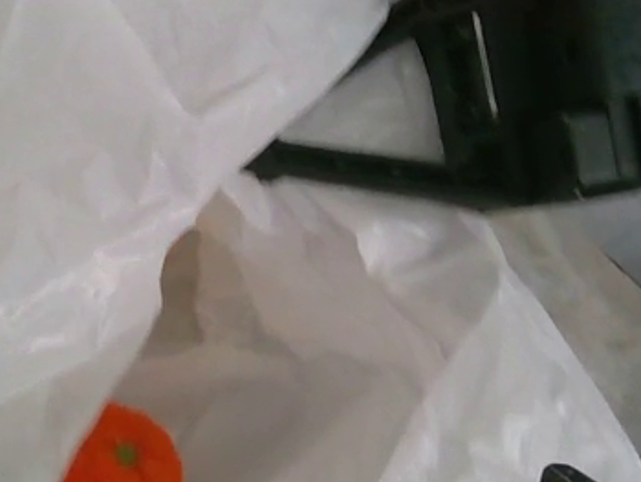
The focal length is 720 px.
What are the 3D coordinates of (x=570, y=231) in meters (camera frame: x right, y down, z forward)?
(0.195, -0.007, 0.590)

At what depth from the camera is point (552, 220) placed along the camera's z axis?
58.4 cm

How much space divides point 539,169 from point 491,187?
1.3cm

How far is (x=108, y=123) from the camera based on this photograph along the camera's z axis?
0.138 meters

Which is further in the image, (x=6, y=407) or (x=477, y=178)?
(x=477, y=178)

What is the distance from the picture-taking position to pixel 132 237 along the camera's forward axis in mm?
137

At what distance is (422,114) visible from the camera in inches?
7.80

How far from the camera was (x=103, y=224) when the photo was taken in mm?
136

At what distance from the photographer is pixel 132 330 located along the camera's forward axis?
139 mm

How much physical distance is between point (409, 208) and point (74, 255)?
10.0 cm

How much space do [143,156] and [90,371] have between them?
43 millimetres

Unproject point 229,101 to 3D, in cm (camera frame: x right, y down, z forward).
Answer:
(-1.9, -2.9, 15.0)

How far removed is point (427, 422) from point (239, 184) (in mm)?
81

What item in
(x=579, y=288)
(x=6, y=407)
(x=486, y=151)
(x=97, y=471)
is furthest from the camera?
(x=579, y=288)

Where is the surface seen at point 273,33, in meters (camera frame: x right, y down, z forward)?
(-0.011, -0.047, 0.163)

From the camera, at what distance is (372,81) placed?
19.9cm

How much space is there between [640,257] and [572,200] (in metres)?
0.530

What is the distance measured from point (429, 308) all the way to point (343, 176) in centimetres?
4.2

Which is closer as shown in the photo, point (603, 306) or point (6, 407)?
point (6, 407)

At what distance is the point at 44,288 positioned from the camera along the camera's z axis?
0.425 feet

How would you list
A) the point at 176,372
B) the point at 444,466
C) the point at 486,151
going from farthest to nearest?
the point at 176,372 > the point at 486,151 > the point at 444,466

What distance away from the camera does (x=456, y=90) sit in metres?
0.190

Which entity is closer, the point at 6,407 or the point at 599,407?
the point at 6,407
